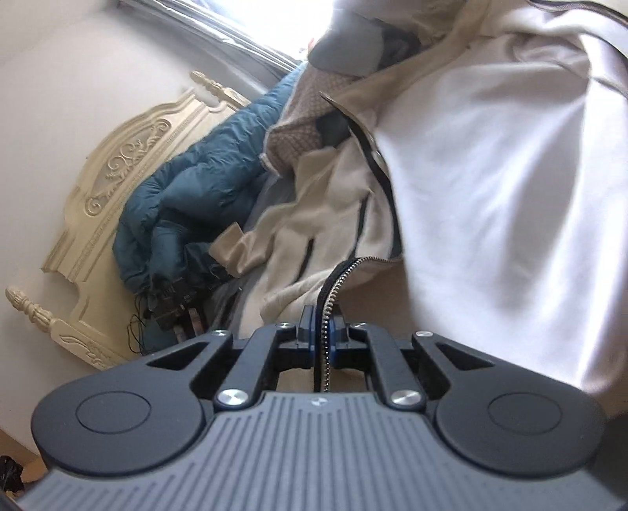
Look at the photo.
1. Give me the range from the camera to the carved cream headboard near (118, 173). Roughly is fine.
roughly 1219 mm
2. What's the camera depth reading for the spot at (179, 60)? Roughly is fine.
roughly 1900 mm
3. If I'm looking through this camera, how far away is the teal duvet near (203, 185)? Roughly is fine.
roughly 944 mm
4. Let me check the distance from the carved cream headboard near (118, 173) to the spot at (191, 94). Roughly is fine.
roughly 881 mm
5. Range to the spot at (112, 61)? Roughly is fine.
roughly 1520 mm
